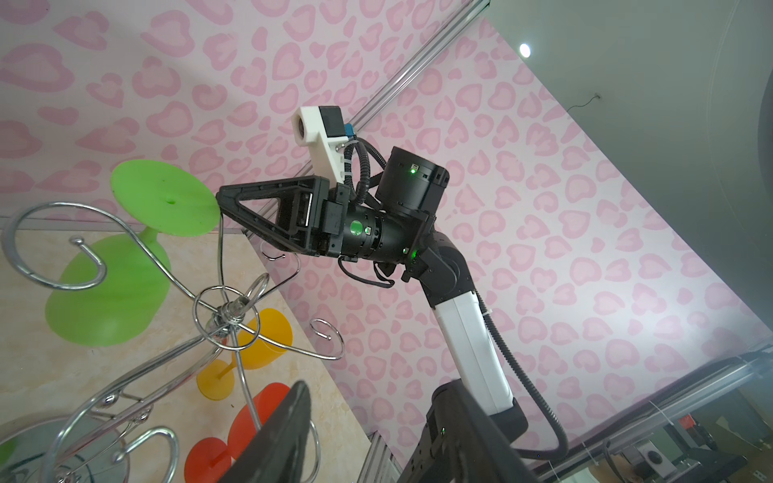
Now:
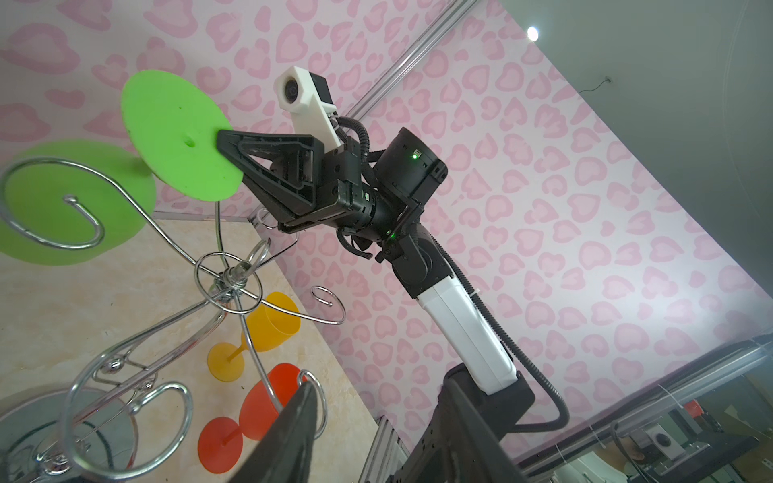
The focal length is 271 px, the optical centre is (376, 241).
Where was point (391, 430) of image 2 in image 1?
[384, 446]
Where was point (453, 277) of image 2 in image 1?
moved
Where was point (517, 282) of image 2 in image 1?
[510, 297]
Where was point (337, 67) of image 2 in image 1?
[333, 83]
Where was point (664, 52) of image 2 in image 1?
[650, 72]
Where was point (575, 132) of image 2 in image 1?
[565, 151]
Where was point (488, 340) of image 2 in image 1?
moved
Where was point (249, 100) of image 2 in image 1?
[245, 116]
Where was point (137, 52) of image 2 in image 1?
[133, 71]
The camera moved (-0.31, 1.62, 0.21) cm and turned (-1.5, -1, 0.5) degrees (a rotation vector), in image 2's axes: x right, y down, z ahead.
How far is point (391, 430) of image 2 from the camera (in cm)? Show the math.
Same point in image 1: (384, 446)
Lens distortion: small, but non-square pixels can throw off triangulation
Estimated depth: about 81.4 cm
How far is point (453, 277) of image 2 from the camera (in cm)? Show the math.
Same point in image 1: it moved, so can't triangulate
Estimated depth: about 32.0 cm
